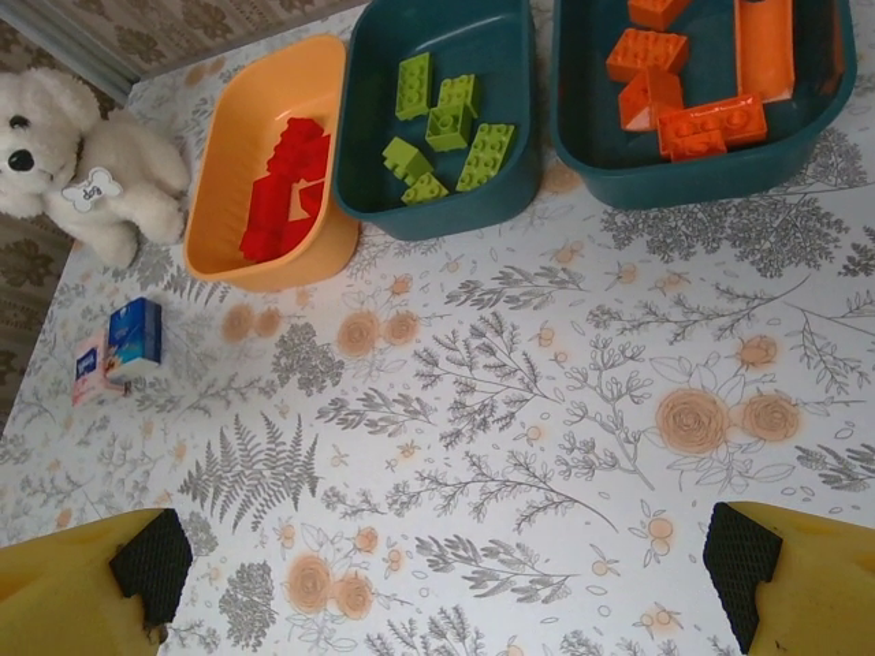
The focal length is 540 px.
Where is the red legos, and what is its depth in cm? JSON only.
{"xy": [287, 186], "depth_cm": 52.4}
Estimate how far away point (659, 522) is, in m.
0.307
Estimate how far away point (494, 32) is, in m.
0.485
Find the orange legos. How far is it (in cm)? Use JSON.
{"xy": [667, 99], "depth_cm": 36.7}
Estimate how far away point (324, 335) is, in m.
0.465
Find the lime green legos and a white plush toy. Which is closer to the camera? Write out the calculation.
Lime green legos: at (445, 130), depth: about 44.5 cm
White plush toy: at (75, 157), depth: about 52.4 cm
Compare the depths: 44.5 < 52.4
Closer to the camera: lime green legos
